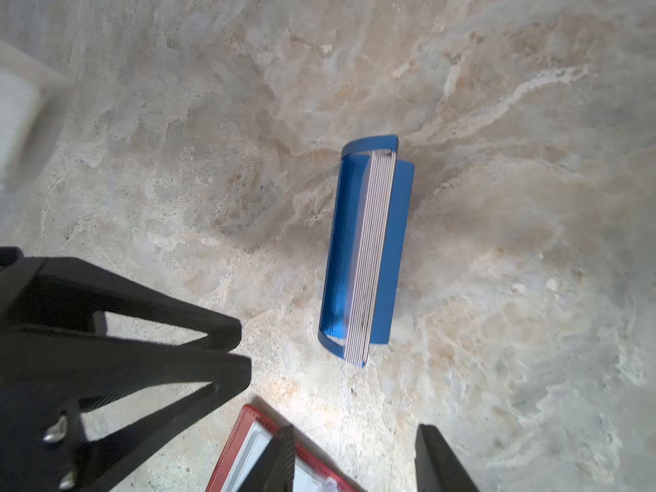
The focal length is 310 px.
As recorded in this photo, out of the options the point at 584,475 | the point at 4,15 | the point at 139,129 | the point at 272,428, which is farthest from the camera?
the point at 4,15

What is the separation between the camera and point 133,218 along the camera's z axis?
0.956 feet

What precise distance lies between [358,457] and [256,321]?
0.114 meters

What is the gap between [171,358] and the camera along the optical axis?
0.371 ft

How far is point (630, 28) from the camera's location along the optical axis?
14.8 centimetres

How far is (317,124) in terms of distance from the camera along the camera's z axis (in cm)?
21.8

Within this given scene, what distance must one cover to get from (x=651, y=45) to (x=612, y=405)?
0.168 metres

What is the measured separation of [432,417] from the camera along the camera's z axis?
0.580 feet

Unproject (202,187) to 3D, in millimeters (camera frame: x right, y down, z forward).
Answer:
(-99, -42, 259)

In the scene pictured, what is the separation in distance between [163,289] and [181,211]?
0.065m

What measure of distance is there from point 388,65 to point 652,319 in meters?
0.195

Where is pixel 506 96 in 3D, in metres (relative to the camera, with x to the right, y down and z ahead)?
(0.100, -0.078, 0.170)

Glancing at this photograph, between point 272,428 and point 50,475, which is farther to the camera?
point 272,428

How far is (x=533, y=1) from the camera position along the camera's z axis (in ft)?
0.546

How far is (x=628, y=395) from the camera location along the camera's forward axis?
0.138m

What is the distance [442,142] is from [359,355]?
126 mm

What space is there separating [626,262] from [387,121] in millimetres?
149

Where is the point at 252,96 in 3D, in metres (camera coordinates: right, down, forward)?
(-0.055, -0.103, 0.242)

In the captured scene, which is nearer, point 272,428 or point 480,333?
point 480,333

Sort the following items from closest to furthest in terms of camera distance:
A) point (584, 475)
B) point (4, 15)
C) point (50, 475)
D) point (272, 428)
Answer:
point (50, 475)
point (584, 475)
point (272, 428)
point (4, 15)

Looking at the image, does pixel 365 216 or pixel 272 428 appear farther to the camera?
pixel 272 428

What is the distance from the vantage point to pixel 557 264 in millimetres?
154

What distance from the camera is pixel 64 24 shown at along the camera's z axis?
338 millimetres
